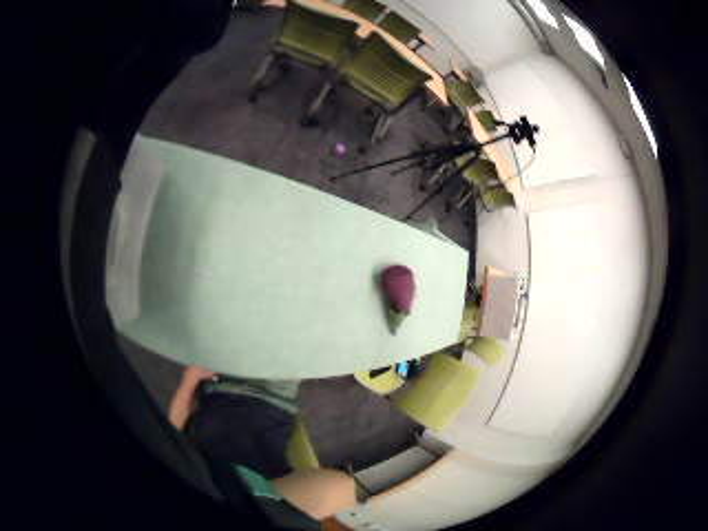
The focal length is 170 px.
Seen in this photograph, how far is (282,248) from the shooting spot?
305mm
